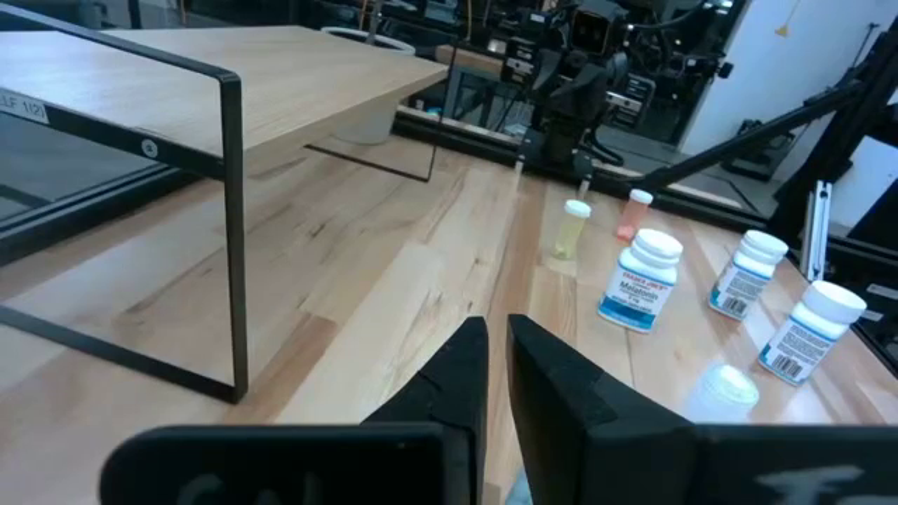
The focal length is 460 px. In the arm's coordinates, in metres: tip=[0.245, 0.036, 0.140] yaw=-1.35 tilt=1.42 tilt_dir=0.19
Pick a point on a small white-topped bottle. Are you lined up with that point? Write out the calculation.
Small white-topped bottle: at (643, 278)
Going straight down, the gripper lands: below the image
Error right in the image ≈ 0.174 m
Error up in the image ≈ 0.243 m
Image right, in the arm's axes = (cos(yaw), sin(yaw)) = (cos(-1.35), sin(-1.35)) = (0.219, -0.976)
Image up, in the arm's axes = (-sin(yaw), cos(yaw)) = (0.976, 0.219)
Move = error right × image right + error up × image up = 0.174 × (0.219, -0.976) + 0.243 × (0.976, 0.219) = (0.275, -0.117) m
Goal = tip + move = (0.245, 0.036) + (0.275, -0.117) = (0.520, -0.081) m
Length of the move = √(0.275² + (-0.117)²) = 0.299 m
Lined up (within 0.02 m)? 0.299 ≥ 0.02, so no
